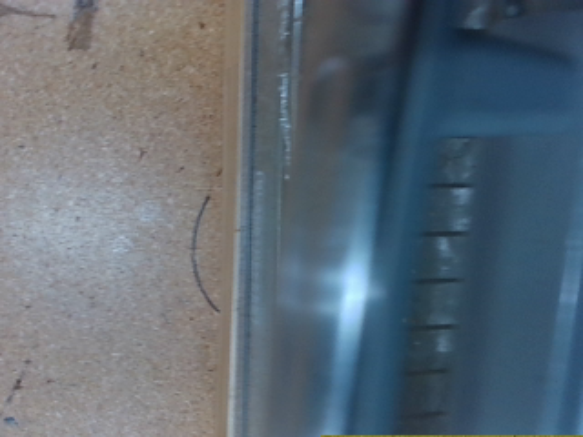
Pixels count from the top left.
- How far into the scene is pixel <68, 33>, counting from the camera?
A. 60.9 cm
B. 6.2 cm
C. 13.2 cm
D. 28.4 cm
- D.
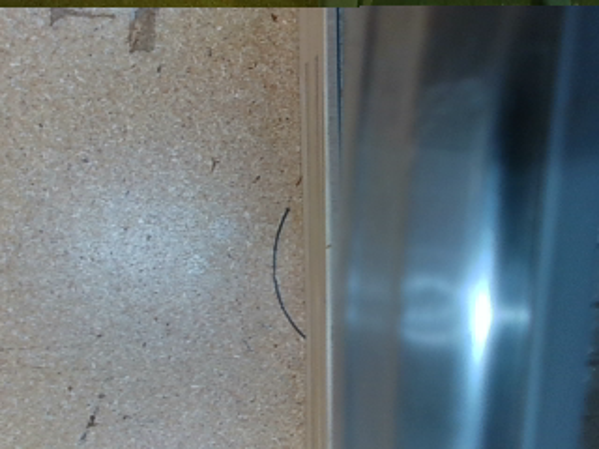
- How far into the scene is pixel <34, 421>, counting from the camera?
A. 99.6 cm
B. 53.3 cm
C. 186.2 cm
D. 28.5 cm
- D.
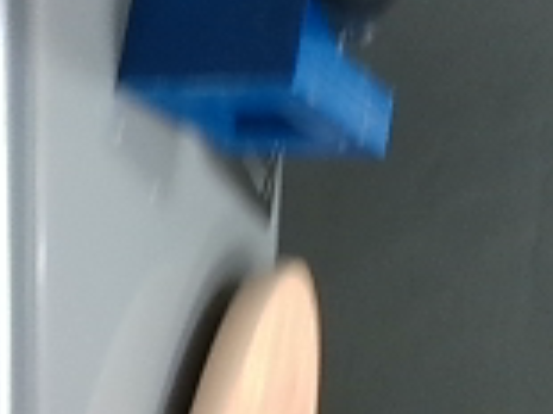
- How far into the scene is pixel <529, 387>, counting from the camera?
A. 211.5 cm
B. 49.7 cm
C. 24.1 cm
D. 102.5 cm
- B.
